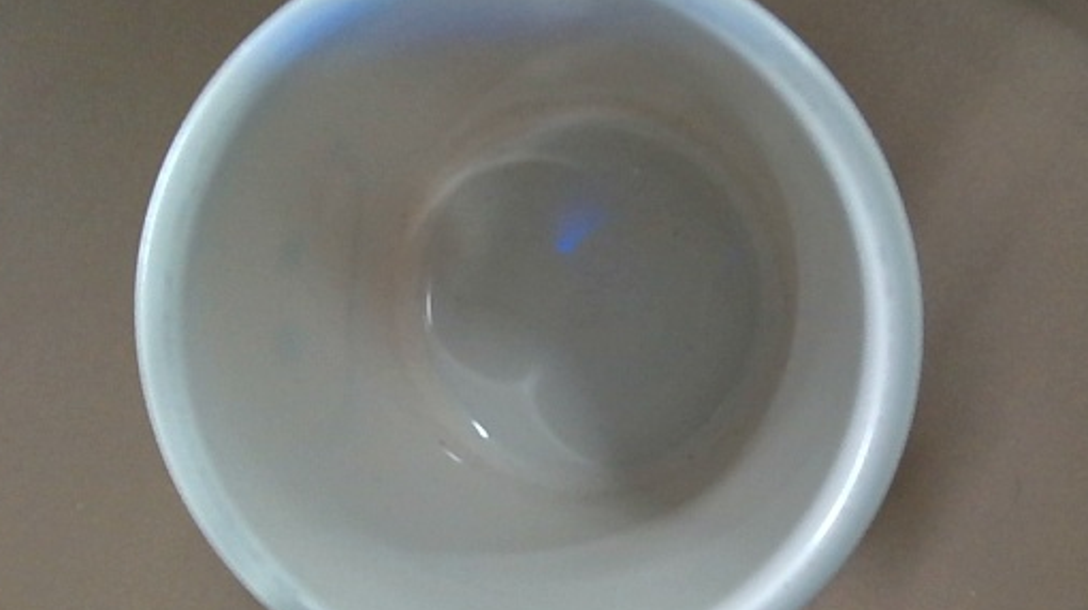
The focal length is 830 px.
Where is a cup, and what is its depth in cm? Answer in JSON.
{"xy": [530, 297], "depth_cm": 18.5}
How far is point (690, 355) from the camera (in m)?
0.19
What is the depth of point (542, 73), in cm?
14.5
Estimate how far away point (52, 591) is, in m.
0.20
